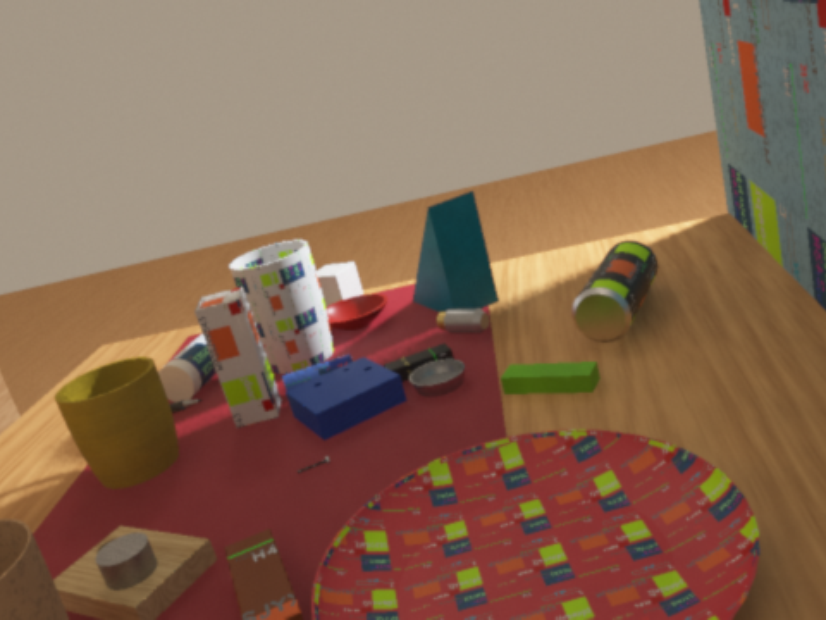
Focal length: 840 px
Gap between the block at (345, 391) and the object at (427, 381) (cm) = 0.9
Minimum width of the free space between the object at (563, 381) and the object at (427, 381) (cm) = 4.3
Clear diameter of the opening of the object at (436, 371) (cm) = 4.8
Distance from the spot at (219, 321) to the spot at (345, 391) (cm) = 13.0
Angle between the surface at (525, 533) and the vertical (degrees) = 90
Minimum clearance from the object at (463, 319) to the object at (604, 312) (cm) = 10.3
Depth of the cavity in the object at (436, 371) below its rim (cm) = 1.0
